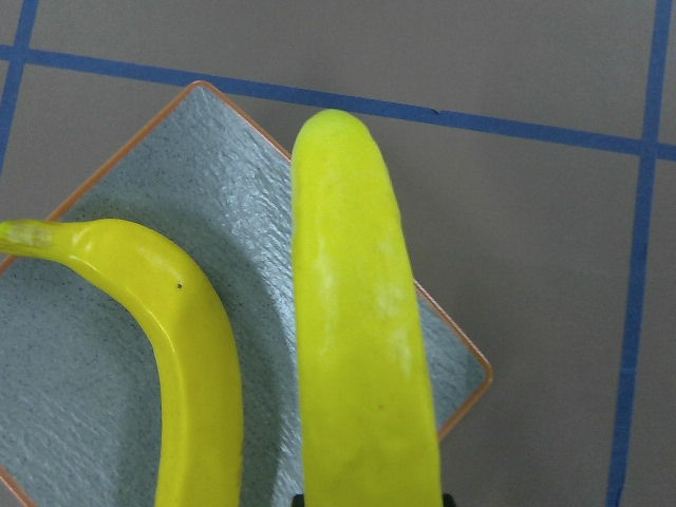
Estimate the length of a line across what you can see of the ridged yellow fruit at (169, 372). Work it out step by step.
Real span ≈ 14.7 cm
Opposite edges: (78, 223), (240, 487)
Span in pixels = √((240 - 78)² + (487 - 223)²) = 310 px
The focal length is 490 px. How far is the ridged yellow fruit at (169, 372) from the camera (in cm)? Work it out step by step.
Depth = focal length · real span / span in pixels = 490 · 14.7 / 310 = 23.2 cm
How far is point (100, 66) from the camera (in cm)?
31.6
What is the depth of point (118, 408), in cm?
25.3
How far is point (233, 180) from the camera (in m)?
0.25
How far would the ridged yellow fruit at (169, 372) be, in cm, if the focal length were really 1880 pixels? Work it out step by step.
Depth = focal length · real span / span in pixels = 1880 · 14.7 / 310 = 89.1 cm
